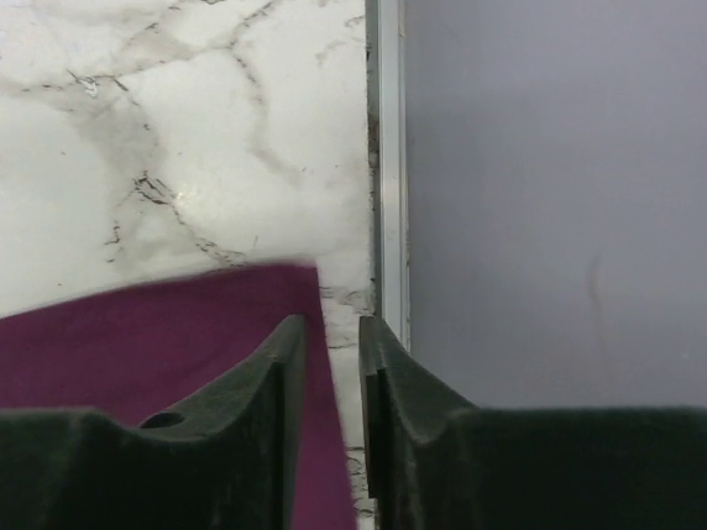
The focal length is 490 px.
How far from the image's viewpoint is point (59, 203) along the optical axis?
159mm

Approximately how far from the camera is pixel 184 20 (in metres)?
0.17

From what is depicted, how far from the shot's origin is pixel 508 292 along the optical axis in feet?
0.63

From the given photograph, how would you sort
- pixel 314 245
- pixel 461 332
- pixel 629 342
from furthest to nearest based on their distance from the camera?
1. pixel 461 332
2. pixel 314 245
3. pixel 629 342

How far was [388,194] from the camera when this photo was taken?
214 millimetres

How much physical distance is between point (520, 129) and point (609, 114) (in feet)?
0.12

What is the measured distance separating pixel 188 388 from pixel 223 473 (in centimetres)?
13.7

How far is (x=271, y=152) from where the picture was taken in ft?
0.61

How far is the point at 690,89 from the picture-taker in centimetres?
12.5

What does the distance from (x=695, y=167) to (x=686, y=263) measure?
2.6cm

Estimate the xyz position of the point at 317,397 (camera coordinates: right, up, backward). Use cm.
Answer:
(-1.5, -5.6, -20.5)

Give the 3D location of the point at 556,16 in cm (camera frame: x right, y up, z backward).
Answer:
(6.7, 8.2, -15.9)

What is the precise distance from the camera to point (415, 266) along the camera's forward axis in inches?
8.82

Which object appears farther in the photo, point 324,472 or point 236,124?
point 324,472

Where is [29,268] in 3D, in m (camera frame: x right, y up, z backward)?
(-0.106, -0.001, -0.158)

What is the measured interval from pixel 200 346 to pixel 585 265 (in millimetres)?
138

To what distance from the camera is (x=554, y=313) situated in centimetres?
17.4

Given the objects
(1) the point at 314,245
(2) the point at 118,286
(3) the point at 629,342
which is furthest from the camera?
(1) the point at 314,245

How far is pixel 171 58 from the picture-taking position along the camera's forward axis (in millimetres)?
167

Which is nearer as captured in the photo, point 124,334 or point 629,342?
point 629,342

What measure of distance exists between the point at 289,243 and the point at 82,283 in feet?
0.24

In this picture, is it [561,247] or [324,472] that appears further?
[324,472]

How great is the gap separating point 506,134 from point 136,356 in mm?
159
